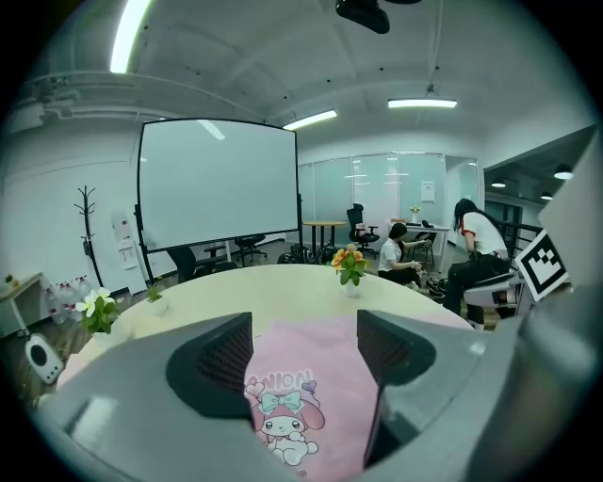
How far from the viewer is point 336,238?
3804 millimetres

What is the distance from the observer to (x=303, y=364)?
0.198 meters

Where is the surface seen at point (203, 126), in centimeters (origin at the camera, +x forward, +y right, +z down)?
(68.8, -67.9, -80.4)

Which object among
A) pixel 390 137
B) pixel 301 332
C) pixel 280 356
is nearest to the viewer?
pixel 280 356

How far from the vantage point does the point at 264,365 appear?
0.195 meters

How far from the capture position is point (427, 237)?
7.417 feet

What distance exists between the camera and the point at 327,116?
6.960ft

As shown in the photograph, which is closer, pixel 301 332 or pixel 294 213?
pixel 301 332

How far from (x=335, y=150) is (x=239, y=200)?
343.3cm

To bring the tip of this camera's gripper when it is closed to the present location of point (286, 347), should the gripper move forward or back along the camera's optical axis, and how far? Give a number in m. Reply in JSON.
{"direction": "forward", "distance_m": 0.127}

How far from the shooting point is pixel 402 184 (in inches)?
107.61

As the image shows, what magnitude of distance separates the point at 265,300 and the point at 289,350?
7.70 inches

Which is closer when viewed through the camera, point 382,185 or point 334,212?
point 382,185

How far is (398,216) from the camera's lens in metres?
2.933

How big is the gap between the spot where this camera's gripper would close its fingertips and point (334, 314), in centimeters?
26.2

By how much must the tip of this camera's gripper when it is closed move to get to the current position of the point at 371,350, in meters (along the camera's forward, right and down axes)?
(-0.042, 0.033, 0.010)

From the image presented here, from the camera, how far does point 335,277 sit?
1.757 feet

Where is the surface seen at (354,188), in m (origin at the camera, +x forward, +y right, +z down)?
(3.309, 1.279, -1.377)

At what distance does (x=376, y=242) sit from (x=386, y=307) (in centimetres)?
338.0

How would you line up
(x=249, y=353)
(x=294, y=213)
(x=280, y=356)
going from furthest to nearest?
1. (x=294, y=213)
2. (x=280, y=356)
3. (x=249, y=353)

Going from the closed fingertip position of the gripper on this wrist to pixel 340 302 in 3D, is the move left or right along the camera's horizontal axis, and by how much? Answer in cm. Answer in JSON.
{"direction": "right", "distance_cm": 9.6}

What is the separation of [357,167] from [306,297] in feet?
12.078

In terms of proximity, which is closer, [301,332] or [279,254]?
[301,332]

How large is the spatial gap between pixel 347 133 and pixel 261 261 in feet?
12.410

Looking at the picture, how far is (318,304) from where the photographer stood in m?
0.376

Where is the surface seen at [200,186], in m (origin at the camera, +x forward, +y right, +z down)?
(0.787, -0.683, -0.379)

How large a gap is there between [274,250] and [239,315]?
3.633m
